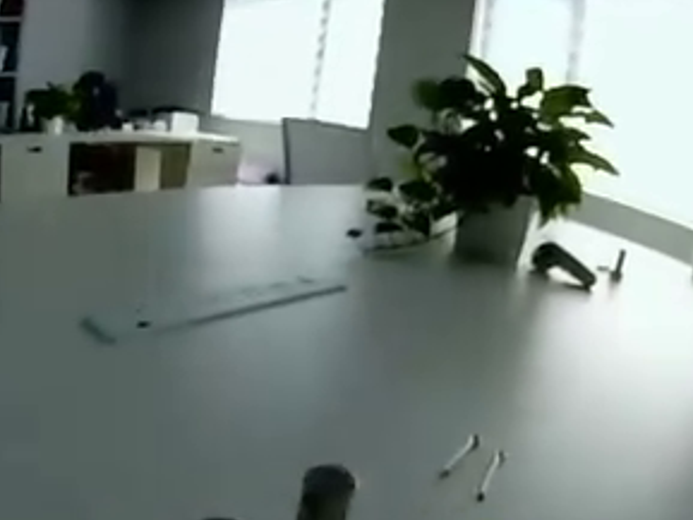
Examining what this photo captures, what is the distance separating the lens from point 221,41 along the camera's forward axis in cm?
406.2

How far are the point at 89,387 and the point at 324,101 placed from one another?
3384mm

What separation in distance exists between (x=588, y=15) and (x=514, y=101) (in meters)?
1.933

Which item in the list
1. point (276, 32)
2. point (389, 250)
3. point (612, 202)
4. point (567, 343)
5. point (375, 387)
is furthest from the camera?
point (276, 32)

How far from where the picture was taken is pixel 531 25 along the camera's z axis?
95.14 inches

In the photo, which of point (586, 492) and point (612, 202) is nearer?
point (586, 492)

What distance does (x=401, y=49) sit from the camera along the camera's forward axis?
2887 mm

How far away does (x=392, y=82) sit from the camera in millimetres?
2964

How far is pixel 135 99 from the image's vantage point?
496.7 cm

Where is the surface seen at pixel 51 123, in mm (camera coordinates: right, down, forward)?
(-1779, -910, 2705)

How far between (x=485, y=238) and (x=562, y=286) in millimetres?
159

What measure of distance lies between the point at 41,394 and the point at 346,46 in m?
3.391

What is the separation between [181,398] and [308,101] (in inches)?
136.98

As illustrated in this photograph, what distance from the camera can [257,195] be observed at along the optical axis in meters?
1.102

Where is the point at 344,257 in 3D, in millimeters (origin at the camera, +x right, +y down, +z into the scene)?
(-3, -3, 708)

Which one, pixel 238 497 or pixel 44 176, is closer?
pixel 238 497

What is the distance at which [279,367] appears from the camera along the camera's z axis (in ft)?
1.221

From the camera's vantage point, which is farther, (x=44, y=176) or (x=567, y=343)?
(x=44, y=176)

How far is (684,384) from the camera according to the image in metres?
0.496

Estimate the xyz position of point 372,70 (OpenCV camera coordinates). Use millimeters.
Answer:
(200, -1233, 3163)

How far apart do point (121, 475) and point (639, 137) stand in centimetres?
256.2

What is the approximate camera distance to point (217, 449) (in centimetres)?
26.5

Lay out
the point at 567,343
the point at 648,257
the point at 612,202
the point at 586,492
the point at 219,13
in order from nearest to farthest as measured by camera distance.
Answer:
1. the point at 586,492
2. the point at 567,343
3. the point at 648,257
4. the point at 612,202
5. the point at 219,13
